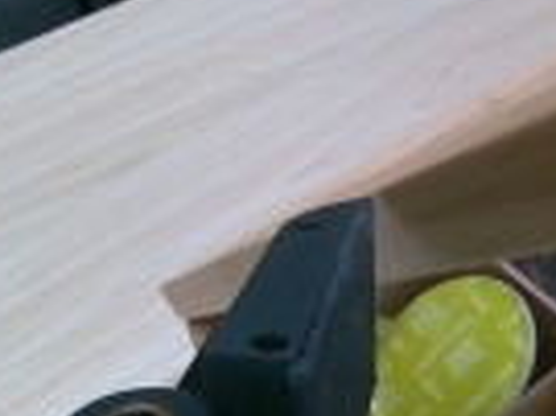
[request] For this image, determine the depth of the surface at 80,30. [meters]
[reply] 0.492
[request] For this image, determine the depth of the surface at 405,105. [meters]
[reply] 0.418
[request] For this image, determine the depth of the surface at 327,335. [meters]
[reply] 0.083
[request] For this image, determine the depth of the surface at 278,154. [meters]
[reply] 0.406
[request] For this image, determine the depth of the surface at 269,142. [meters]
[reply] 0.412
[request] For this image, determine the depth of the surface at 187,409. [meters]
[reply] 0.074
